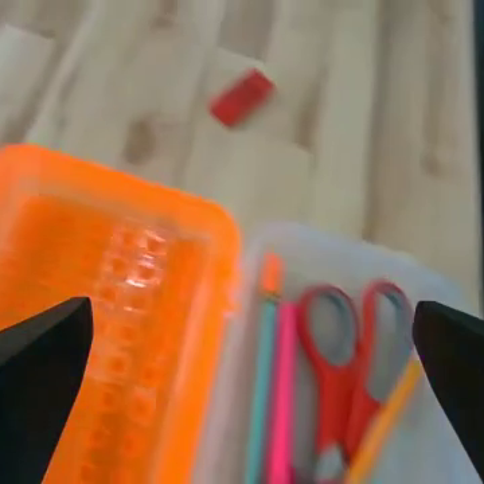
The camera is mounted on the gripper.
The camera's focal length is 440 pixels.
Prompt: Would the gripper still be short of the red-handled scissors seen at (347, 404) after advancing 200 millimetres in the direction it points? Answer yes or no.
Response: No

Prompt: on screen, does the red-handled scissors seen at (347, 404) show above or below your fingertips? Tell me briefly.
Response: The red-handled scissors seen at (347, 404) appears below the fingertips in the picture.

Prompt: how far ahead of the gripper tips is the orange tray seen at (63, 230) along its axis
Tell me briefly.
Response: 133 millimetres forward.

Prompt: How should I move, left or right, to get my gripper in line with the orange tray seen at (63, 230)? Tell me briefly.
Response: I'd say left.

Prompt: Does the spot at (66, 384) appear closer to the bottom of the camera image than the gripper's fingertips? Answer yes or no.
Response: Yes.

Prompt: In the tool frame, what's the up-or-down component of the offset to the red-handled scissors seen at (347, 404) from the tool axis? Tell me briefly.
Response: Just 105 millimetres down.

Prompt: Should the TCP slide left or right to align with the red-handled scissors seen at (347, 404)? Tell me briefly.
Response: Looks like right.

